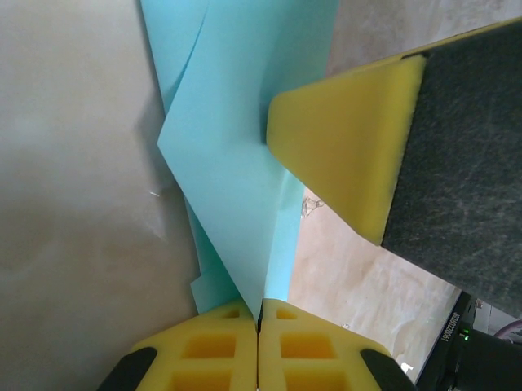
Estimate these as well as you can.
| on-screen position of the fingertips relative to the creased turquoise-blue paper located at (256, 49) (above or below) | below |
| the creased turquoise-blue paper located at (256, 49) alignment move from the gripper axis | left: 1 millimetre and up: 70 millimetres |
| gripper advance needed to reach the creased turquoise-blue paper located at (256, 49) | 18 millimetres |
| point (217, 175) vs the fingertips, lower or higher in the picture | higher |
